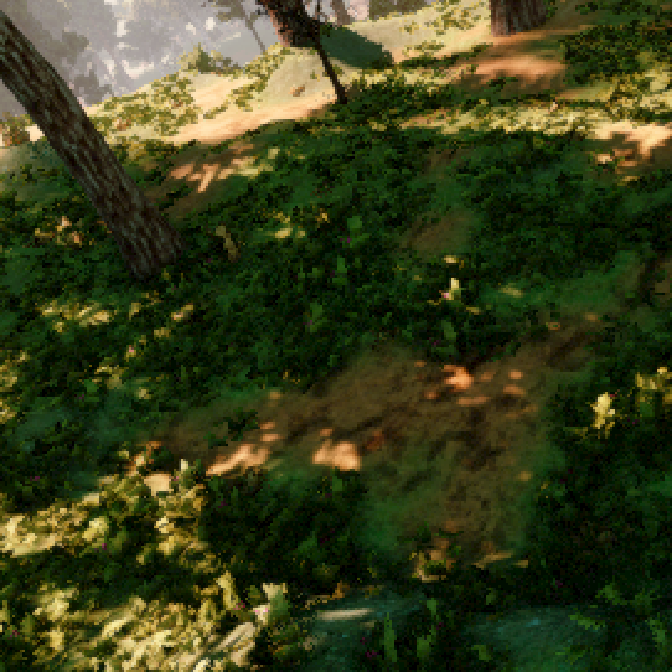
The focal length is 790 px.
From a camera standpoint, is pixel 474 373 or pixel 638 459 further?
pixel 474 373

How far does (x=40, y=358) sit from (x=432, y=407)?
7150 millimetres

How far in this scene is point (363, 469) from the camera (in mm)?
10352

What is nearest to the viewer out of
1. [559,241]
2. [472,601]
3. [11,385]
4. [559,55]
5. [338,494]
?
[472,601]

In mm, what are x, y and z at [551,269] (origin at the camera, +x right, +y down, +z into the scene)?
(3286, -1016, 11614)

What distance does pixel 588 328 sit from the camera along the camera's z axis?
10.7 metres

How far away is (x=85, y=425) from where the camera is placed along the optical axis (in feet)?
42.3

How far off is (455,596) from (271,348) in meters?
6.04

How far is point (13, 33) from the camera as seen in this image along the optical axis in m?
13.2

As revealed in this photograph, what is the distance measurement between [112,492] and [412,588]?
15.0 ft

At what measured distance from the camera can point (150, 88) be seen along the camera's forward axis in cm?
2497

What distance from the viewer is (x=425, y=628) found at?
275 inches

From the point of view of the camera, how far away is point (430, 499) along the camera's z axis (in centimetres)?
960

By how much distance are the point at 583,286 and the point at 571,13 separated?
11.4m

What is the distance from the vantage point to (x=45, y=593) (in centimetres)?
970

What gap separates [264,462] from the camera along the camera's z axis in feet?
36.4

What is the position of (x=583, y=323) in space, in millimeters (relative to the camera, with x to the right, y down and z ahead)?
(3522, -172, 10826)

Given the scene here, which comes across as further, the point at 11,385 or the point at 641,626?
the point at 11,385

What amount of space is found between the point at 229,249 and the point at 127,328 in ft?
6.92

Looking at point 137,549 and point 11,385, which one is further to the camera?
point 11,385

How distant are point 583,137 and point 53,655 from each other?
35.8 ft

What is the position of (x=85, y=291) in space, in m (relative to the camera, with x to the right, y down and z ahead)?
(-4.36, -0.92, 15.75)

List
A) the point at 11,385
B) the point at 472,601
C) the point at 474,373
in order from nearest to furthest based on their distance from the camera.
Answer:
the point at 472,601 → the point at 474,373 → the point at 11,385
